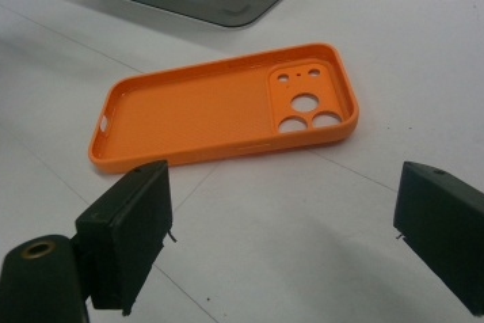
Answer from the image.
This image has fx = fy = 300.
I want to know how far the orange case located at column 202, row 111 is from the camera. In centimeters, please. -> 18.6 cm
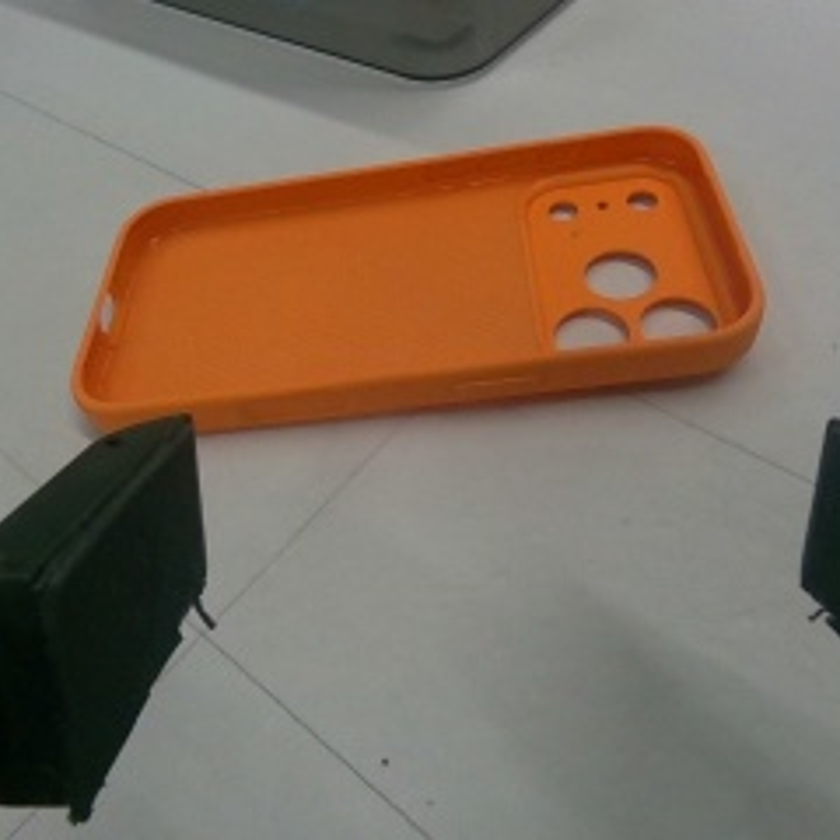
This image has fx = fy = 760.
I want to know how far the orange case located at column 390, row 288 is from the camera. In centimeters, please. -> 18.9 cm
